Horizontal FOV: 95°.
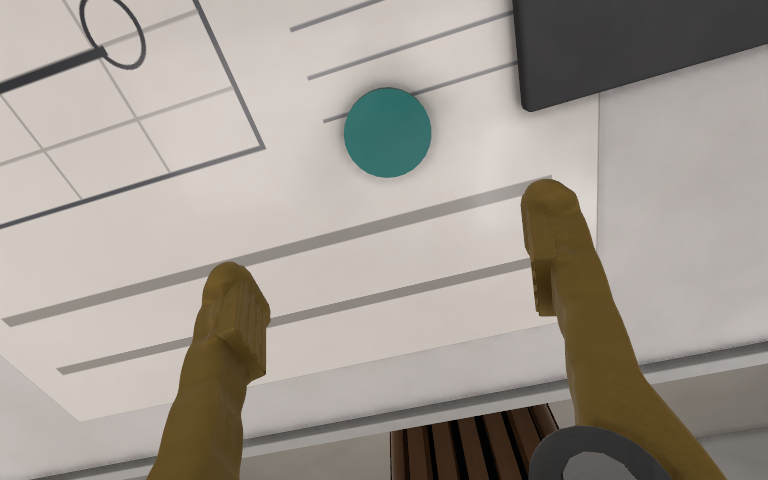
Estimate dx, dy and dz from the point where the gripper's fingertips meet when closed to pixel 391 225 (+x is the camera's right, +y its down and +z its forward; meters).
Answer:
(0.005, -0.016, 0.133)

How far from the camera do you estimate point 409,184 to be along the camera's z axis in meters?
0.252

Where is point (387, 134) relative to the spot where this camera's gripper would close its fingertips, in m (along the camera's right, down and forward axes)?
(0.002, -0.072, 0.091)

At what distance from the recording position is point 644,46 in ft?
0.649

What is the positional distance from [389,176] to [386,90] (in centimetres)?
5.4

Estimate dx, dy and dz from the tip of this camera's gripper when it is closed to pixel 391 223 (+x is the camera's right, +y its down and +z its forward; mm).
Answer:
(5, -18, 132)

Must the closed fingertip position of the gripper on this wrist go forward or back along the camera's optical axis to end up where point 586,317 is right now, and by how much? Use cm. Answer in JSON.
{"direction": "back", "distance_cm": 6.2}

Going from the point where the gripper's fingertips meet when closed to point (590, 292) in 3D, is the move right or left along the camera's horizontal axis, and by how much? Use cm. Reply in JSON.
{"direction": "right", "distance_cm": 4.6}

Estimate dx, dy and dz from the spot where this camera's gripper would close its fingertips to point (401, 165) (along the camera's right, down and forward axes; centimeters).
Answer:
(1.1, -5.5, 10.1)

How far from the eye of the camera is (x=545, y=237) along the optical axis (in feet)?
0.321

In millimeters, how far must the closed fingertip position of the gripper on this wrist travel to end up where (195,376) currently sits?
72

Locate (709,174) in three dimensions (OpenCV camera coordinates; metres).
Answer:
(0.232, -0.047, 0.254)

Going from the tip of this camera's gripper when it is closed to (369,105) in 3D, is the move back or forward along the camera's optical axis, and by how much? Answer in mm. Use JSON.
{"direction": "forward", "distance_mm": 82}

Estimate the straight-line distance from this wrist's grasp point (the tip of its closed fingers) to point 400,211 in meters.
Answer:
0.130

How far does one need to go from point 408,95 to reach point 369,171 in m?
0.054

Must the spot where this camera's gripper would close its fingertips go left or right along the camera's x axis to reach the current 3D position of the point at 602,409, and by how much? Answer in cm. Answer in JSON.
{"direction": "right", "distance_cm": 3.5}

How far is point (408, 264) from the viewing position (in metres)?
0.286

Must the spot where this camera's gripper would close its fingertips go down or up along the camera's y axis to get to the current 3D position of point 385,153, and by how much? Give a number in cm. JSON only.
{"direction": "up", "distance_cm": 6.2}

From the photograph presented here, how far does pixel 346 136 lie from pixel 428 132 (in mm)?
52

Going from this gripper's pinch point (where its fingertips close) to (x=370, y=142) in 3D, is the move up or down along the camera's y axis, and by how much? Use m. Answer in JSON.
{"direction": "up", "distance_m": 0.068}
